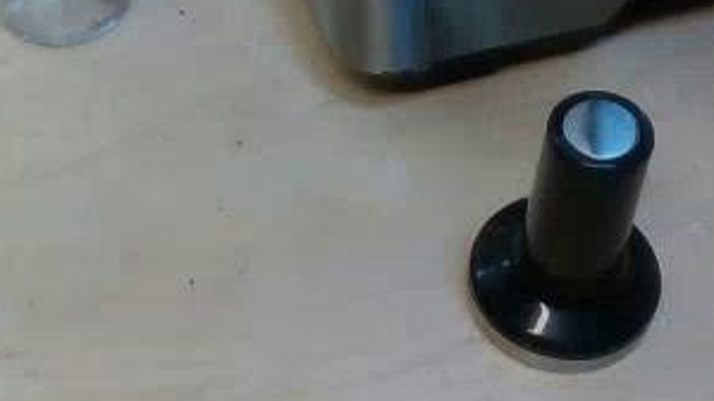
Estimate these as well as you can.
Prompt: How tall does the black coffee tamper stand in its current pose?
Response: 6.8cm

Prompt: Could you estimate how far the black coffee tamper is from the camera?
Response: 36.2cm

